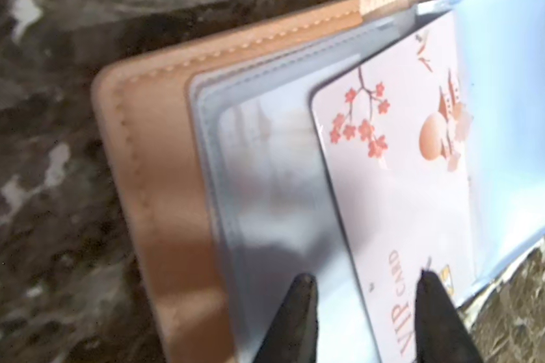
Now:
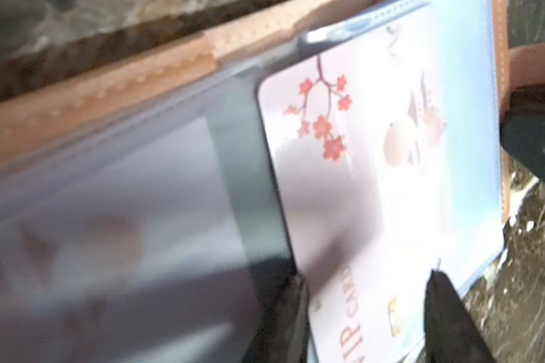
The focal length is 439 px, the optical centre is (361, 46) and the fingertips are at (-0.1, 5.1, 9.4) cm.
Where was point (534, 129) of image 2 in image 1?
out of view
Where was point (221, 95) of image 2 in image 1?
[370, 39]
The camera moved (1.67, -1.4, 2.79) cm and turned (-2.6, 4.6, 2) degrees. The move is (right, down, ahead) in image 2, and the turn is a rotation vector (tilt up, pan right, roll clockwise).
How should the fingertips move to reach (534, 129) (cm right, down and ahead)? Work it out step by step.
Match in image 1: out of view, so can't triangulate
Depth ~ 14.8 cm
Right of the camera ~ 5.8 cm
Down from the camera ~ 2.6 cm
Offset = (right, down, depth) - fingertips = (5.8, 2.6, 14.8) - (-0.1, 5.1, 9.4) = (5.9, -2.5, 5.4) cm
Is that point where the fingertips would close? no
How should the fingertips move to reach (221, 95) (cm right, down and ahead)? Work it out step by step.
Match in image 1: (370, 39)
Lens distortion: small
With the camera's turn undone = (370, 39) rotated by (2.6, -4.6, -2) degrees = (334, 19)
Shift in x = 334 - 221 = 113 px
Pixels from centre = 334 - 361 = -27 px
Depth = (focal length * move right - pixels from centre * move ahead) / shift = (439 * 1.67 - (-27) * 2.79) / 113 = (733.13 - (-75.33)) / 113 = 808.46 / 113 = 7.2 cm
Right of the camera = (x - centre x) * depth / focal length = (221 - 361) * 7.2 / 439 = -2.3 cm
Down from the camera = (y - centre y) * depth / focal length = (95 - 46) * 7.2 / 439 = 0.8 cm
Offset = (right, down, depth) - fingertips = (-2.3, 0.8, 7.2) - (-0.1, 5.1, 9.4) = (-2.2, -4.3, -2.2) cm
Is that point where the fingertips would close? no
